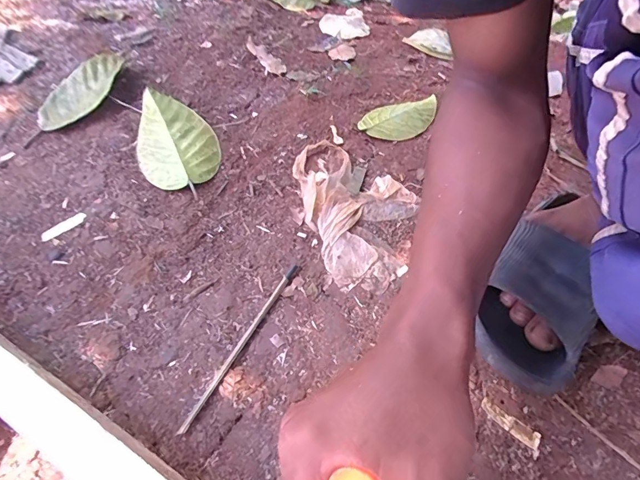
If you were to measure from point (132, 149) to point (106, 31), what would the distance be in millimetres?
371

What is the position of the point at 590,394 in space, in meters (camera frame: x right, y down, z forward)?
(0.246, 0.141, 0.375)

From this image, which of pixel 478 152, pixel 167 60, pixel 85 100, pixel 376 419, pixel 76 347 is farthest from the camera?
pixel 167 60

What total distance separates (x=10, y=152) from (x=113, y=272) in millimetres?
278

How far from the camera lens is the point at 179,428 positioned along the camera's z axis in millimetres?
362

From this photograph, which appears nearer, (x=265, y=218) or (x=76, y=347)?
(x=76, y=347)

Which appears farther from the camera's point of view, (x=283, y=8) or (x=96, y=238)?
(x=283, y=8)

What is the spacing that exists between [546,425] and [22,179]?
664 millimetres

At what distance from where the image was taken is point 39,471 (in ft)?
1.15

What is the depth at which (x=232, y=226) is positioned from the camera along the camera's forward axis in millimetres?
478

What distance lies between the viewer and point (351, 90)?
667 millimetres

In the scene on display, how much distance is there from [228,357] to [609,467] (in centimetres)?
34.0

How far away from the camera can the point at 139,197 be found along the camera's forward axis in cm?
50.3

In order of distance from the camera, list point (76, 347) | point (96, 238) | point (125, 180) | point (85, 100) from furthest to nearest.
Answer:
point (85, 100) > point (125, 180) > point (96, 238) > point (76, 347)

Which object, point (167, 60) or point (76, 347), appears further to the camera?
point (167, 60)

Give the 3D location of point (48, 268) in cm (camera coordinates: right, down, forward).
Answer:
(-31.2, 3.2, 45.5)

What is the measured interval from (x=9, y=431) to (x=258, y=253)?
28.3cm

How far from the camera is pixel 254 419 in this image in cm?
36.3

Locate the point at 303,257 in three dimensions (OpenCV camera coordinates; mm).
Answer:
(-19, 19, 450)

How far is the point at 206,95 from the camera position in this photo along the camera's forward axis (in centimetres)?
62.7

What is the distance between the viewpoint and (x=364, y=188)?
49.9 centimetres

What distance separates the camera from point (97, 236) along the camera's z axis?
473 mm

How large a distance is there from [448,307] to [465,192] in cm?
8.6
